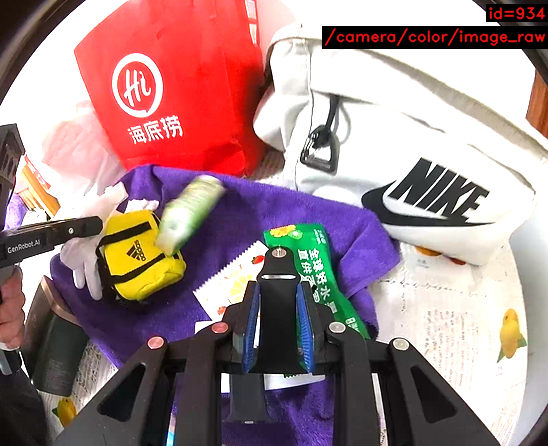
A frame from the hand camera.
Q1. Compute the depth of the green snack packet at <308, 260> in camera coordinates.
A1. 155 millimeters

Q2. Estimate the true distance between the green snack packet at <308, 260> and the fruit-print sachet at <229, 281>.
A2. 60 millimeters

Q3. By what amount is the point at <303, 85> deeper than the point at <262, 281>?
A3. 21 millimeters

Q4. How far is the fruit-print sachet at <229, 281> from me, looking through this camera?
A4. 148 millimeters

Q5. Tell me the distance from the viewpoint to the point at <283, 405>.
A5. 110 millimeters

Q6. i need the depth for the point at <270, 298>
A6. 117 millimeters

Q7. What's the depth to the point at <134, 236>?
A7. 177 millimeters

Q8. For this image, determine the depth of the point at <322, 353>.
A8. 67 millimeters

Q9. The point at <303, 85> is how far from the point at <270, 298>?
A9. 163 millimeters

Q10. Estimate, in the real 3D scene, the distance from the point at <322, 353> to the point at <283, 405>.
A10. 87 millimeters

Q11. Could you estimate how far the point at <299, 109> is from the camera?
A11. 161 millimeters

